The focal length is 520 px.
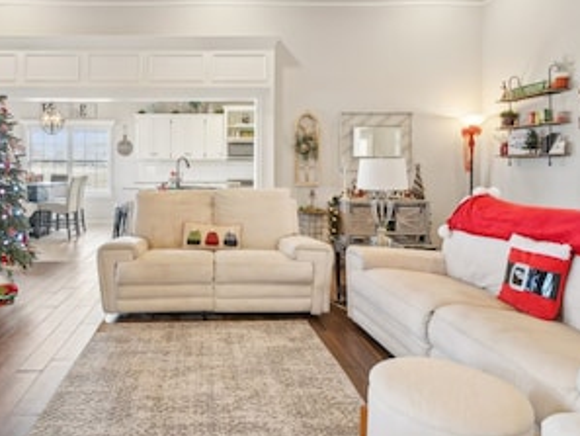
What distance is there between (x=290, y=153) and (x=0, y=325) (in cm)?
345

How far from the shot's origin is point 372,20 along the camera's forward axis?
580 centimetres

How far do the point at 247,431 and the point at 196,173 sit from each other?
25.2 feet

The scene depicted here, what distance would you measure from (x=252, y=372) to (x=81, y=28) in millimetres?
4209

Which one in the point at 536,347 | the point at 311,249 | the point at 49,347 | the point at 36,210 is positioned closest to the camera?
the point at 536,347

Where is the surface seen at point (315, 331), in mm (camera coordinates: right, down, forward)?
(138, 771, 3806)

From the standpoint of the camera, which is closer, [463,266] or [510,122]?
[463,266]

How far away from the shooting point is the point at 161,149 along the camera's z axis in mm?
9482

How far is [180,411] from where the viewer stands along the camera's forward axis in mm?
2494

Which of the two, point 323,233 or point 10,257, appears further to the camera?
point 323,233

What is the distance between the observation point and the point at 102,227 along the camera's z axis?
9.38m

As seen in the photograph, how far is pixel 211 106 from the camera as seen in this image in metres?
9.49

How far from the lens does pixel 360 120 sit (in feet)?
19.4

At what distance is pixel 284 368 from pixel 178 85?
11.4 ft

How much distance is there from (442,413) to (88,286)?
398 centimetres

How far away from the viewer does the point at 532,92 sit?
16.7 feet

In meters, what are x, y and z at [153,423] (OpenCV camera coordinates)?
(-0.64, 0.92, 2.37)

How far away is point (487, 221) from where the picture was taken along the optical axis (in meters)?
3.51

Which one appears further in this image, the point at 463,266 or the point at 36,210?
the point at 36,210

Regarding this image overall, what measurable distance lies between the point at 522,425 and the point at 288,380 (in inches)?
58.1

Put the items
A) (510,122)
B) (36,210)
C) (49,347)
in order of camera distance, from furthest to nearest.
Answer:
1. (36,210)
2. (510,122)
3. (49,347)

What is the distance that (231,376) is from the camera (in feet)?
9.65

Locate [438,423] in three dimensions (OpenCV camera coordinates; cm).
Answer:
(40, 57, 164)
